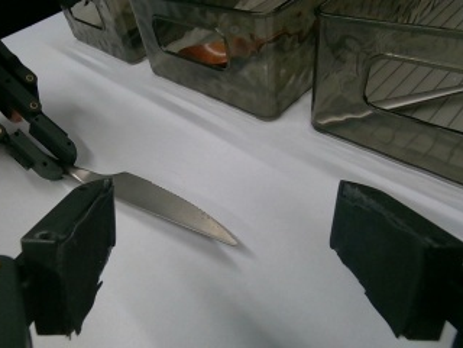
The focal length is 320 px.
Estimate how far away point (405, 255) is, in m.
0.068
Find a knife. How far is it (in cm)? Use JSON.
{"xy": [165, 208], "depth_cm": 18.9}
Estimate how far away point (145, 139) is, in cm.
24.2
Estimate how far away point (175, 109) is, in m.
0.261
